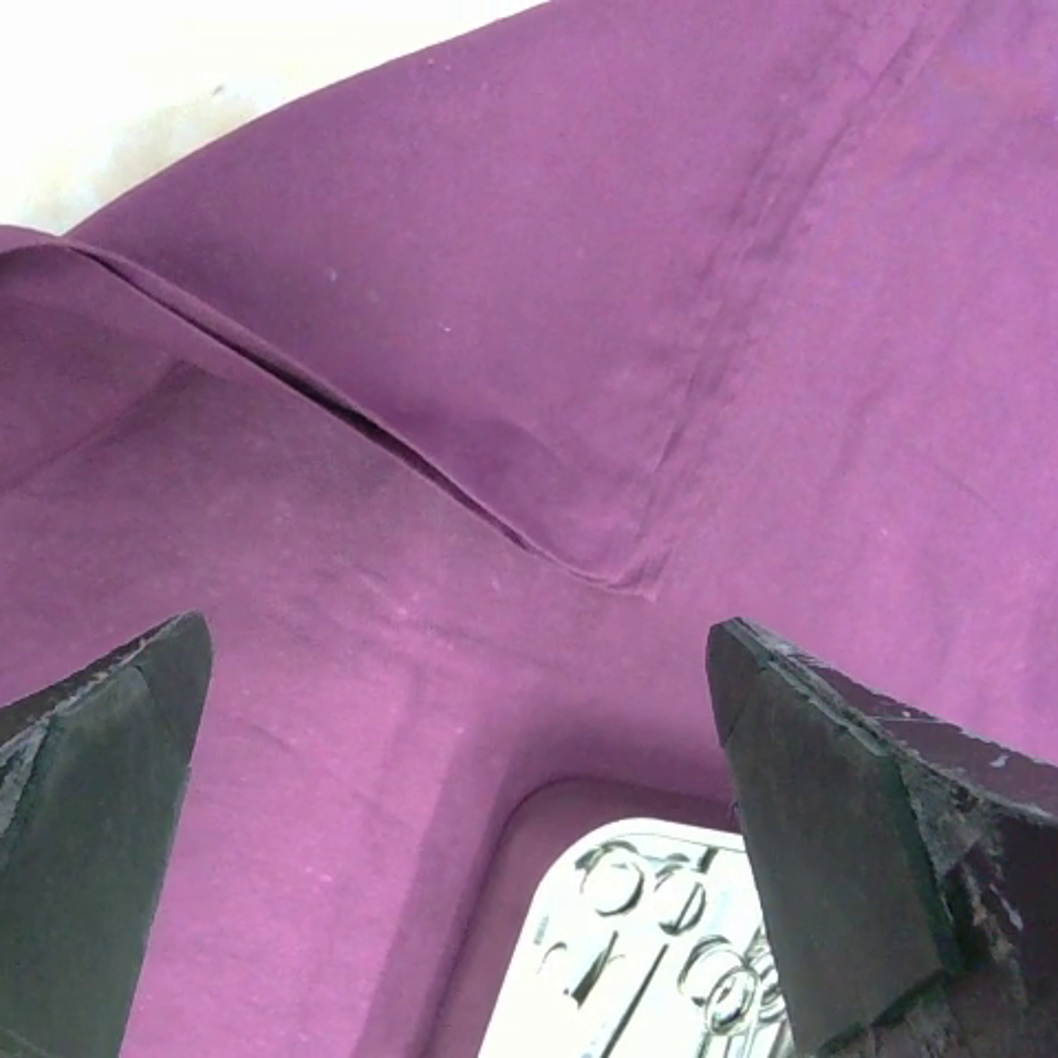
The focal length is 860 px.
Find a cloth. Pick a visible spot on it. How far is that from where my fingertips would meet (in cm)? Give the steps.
Where the fingertips would meet: pixel (459, 641), depth ~ 14.9 cm
Cloth: pixel (607, 329), depth ~ 26.1 cm
Forward = object depth - fingertip depth = 26.1 - 14.9 = 11.2 cm
Right of the fingertips ~ 4.5 cm
Down from the fingertips ~ -8.0 cm
Total distance = sqrt(forward**2 + right**2 + down**2) = sqrt(11.2**2 + 4.5**2 + (-8.0)**2) = 14.5 cm
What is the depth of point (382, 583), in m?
0.256
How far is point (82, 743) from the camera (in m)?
0.101
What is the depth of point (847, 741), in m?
0.095
